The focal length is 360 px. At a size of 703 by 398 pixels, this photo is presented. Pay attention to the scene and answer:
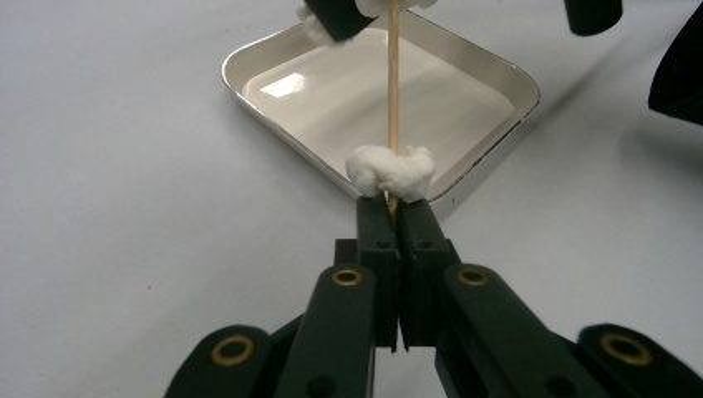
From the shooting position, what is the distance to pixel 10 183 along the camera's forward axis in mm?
167

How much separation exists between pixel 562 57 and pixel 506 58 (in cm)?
4.9

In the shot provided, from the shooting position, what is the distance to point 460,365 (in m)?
0.064

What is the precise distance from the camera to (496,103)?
0.232 meters

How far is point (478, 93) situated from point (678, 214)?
0.421 ft

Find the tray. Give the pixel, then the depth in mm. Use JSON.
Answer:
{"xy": [274, 88], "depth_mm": 222}

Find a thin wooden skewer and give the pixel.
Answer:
(393,100)

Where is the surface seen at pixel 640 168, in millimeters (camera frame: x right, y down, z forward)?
(170, -18, 210)

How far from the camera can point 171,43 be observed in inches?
9.64

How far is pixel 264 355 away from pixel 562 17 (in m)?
0.386

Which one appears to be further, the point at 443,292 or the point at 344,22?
the point at 344,22

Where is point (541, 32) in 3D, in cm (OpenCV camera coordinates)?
(16.0, -14.1, 30.2)

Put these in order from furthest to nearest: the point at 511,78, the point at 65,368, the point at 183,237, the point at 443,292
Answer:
the point at 511,78 → the point at 183,237 → the point at 65,368 → the point at 443,292

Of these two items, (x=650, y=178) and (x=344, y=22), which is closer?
(x=344, y=22)

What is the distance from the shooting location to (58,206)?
162mm

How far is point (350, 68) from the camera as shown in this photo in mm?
241

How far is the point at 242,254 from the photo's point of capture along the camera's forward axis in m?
0.156

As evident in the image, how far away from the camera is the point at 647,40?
307 millimetres

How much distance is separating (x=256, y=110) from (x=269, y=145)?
0.020 meters
